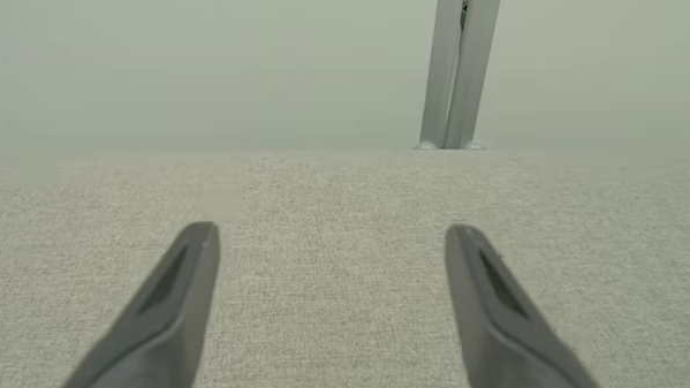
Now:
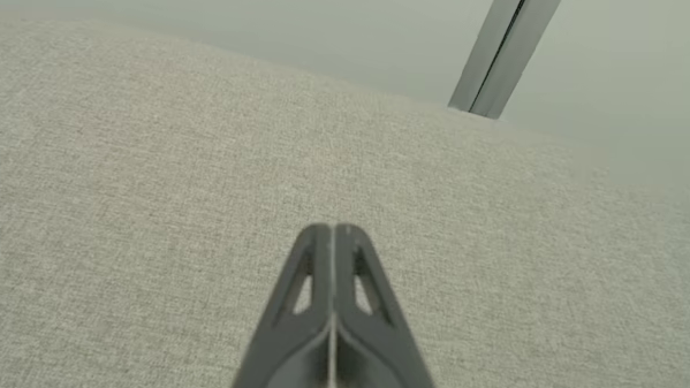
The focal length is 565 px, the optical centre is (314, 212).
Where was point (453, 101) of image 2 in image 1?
[423, 141]
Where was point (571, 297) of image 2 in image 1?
[550, 315]
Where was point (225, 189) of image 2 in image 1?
hidden
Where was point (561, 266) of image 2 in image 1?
[535, 285]
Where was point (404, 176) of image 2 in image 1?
[365, 234]
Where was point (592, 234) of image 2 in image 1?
[562, 243]
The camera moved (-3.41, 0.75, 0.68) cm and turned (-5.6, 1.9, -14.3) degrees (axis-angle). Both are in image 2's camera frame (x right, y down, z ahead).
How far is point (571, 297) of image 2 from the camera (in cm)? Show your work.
In image 1: (550, 315)
Lens distortion: small
Without the rotation = (550, 315) rotated by (5.6, -1.9, 14.3) degrees = (500, 309)
Shift in x = 500 - 571 = -71 px
Pixels from centre = 500 - 314 = 186 px
Depth = (focal length * move right - pixels from centre * move ahead) / shift = (565 * (-3.41) - 186 * 0.68) / (-71) = (-1926.65 - 126.48) / (-71) = -2053.13 / (-71) = 28.9 cm
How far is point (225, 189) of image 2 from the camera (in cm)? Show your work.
In image 1: hidden, so can't triangulate
Depth ~ 28.4 cm
